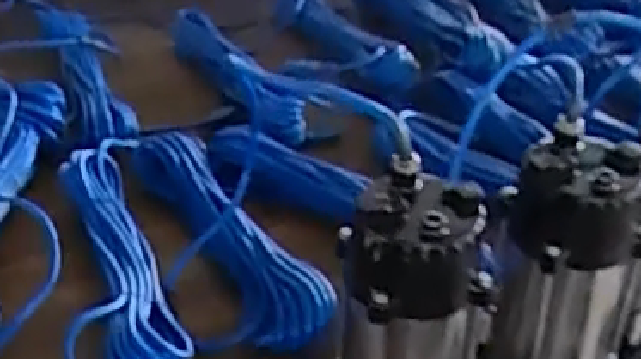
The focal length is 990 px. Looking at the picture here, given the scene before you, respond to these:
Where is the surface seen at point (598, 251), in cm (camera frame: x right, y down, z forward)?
(20.0, 5.2, 71.5)

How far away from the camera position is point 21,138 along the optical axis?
113.3cm

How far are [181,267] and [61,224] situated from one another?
127 mm

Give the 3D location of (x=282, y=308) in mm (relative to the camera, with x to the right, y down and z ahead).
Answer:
(-35, 119, 913)

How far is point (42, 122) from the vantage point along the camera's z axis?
1172 mm

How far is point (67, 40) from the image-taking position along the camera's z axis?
56.77 inches

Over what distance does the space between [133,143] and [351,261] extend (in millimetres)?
514

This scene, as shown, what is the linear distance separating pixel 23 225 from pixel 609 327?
548 mm

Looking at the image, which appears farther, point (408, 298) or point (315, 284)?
point (315, 284)

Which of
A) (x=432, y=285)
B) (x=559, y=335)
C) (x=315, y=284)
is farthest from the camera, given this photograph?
(x=315, y=284)

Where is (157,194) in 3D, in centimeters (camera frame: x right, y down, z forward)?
(-19.0, 1.8, 115.2)

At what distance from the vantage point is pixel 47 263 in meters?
0.940

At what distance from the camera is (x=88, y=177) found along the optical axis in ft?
3.590

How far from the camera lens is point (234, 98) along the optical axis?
1263 mm

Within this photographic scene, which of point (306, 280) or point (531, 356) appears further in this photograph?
point (306, 280)

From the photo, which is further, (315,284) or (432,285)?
(315,284)

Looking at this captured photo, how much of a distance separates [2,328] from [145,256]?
0.179 metres

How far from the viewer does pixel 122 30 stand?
4.886 ft

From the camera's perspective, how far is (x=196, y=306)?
0.963 metres

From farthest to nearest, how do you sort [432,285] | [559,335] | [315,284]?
[315,284] > [559,335] > [432,285]

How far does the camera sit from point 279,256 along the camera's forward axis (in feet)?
3.067

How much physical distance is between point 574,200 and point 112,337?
16.02 inches

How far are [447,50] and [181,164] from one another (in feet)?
1.324
